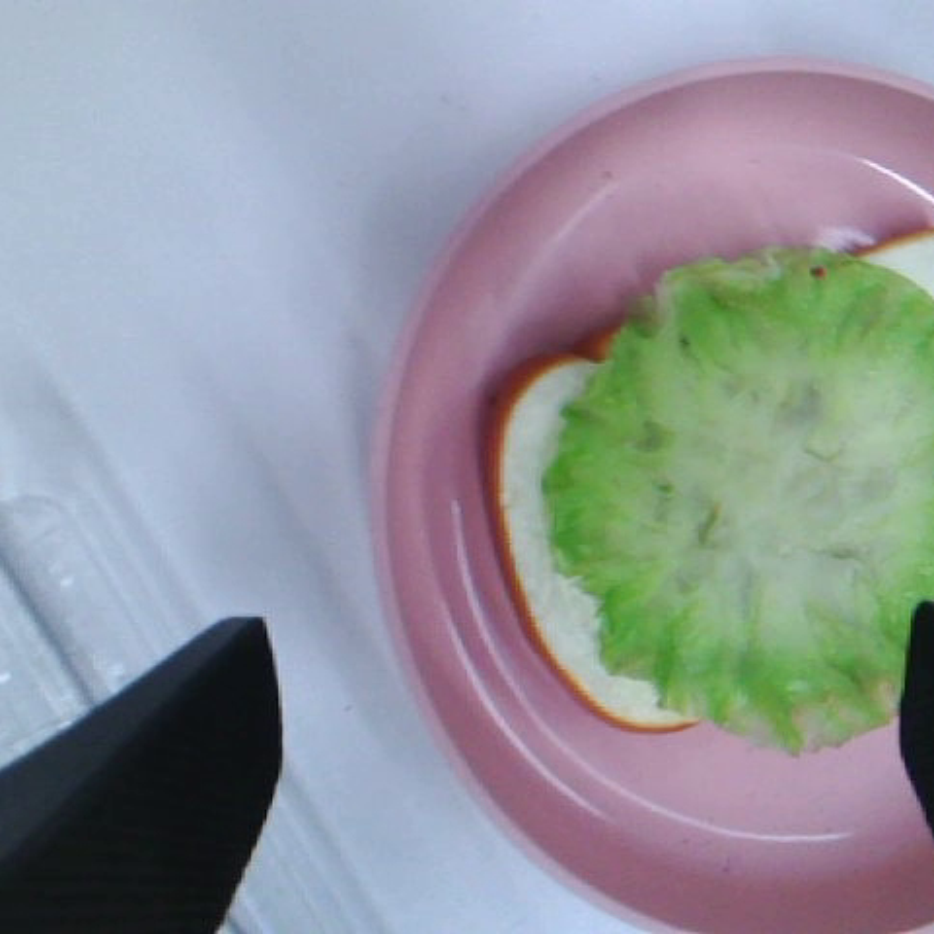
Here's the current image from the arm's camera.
Do you need to move left to be aligned with the pink plate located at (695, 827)? (Y/N) Answer: N.
how much further does the gripper need to advance to be level with the pink plate
Roughly is fine. Answer: Approximately 9 centimeters.
